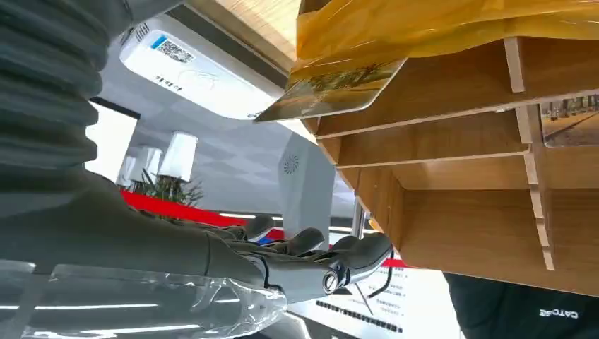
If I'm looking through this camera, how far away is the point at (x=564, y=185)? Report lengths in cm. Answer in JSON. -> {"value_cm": 18.6}
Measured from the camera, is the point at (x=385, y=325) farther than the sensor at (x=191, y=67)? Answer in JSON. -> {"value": true}
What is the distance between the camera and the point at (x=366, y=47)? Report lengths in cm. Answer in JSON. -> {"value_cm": 13.1}
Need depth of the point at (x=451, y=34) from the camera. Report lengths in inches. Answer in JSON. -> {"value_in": 4.1}
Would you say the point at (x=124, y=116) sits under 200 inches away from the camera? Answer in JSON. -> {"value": true}
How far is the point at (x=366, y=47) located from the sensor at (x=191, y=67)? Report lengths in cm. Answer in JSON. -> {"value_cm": 14.6}
